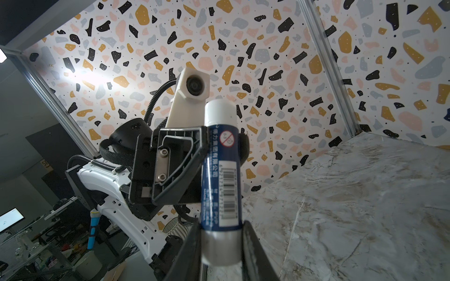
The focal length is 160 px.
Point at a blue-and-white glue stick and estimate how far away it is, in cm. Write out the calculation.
Location: (221, 179)
Edge pixels: (202, 182), (240, 182)
Size in the image = 240 - 202 = 38 px
Real size ≈ 2.2 cm
Distance from the camera = focal length · real size / size in the image = 160 · 2.2 / 38 = 9.3 cm
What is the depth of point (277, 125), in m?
0.692
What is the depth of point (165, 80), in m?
0.661
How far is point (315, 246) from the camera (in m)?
0.371
